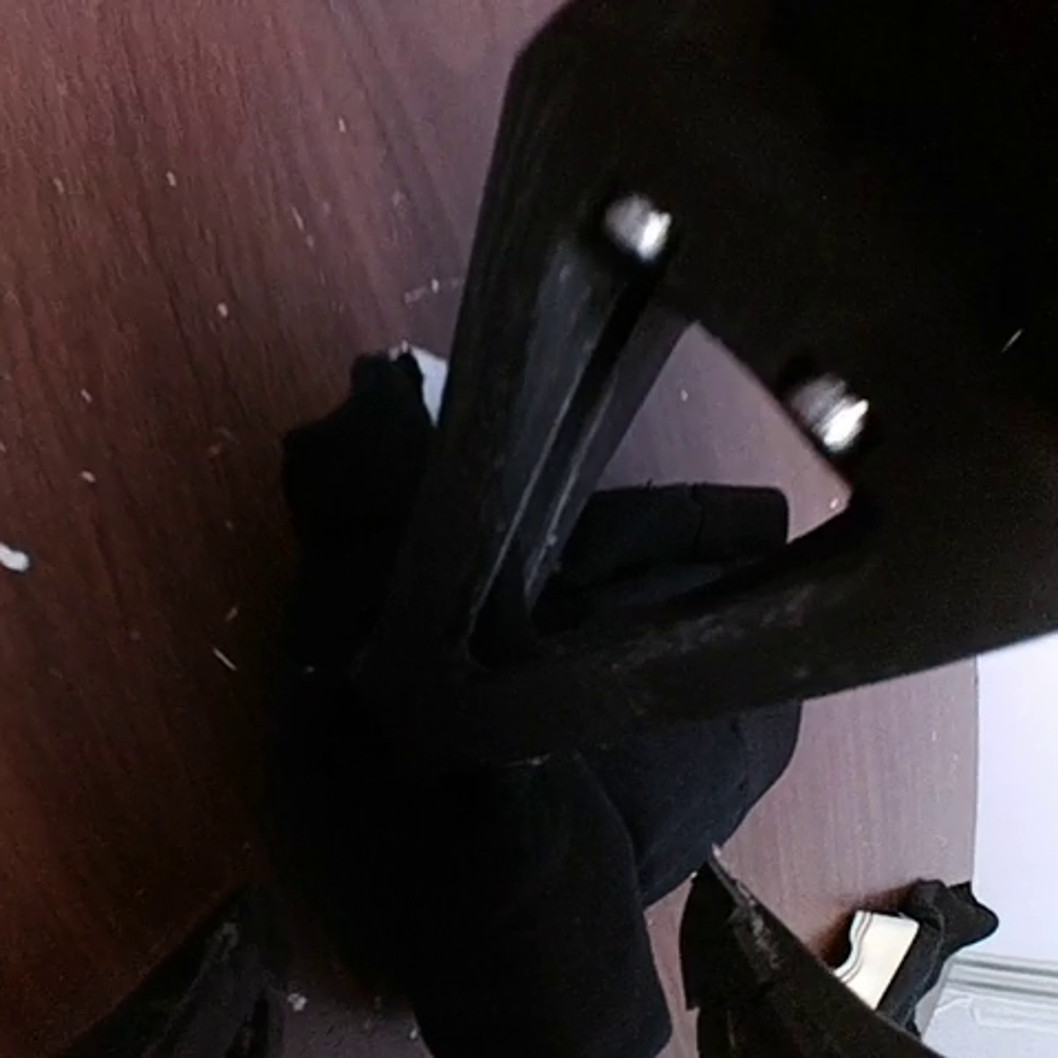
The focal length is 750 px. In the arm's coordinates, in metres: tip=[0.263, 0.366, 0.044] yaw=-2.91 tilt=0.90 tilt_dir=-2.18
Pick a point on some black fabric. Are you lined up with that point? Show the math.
Black fabric: pixel (497, 887)
Where the gripper would land, going straight down: (472, 918)
Error right in the picture: about 0.003 m
Error up in the picture: about 0.005 m
Picture right, in the arm's axes = (cos(yaw), sin(yaw)) = (cos(-2.91), sin(-2.91)) = (-0.973, -0.230)
Picture up, in the arm's axes = (-sin(yaw), cos(yaw)) = (0.230, -0.973)
Move = error right * picture right + error up * picture up = 0.003 * (-0.973, -0.230) + 0.005 * (0.230, -0.973) = (-0.002, -0.006) m
Target = tip + move = (0.263, 0.366) + (-0.002, -0.006) = (0.261, 0.360) m
Length of the move = sqrt((-0.002)^2 + (-0.006)^2) = 0.006 m
Lined up (within 0.02 m)? 0.006 < 0.02, so yes
